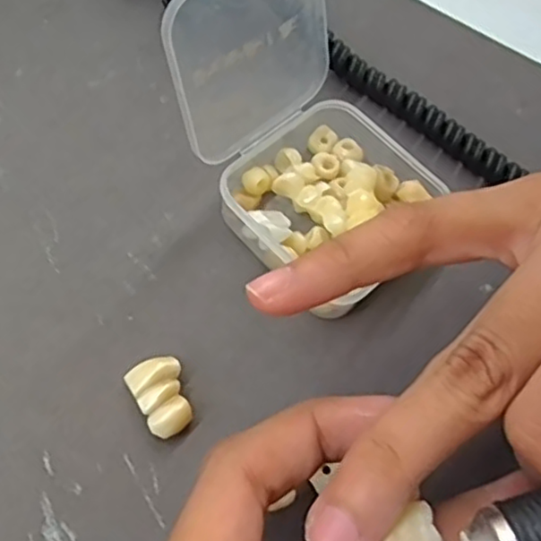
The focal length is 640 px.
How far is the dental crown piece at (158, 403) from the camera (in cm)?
17.4
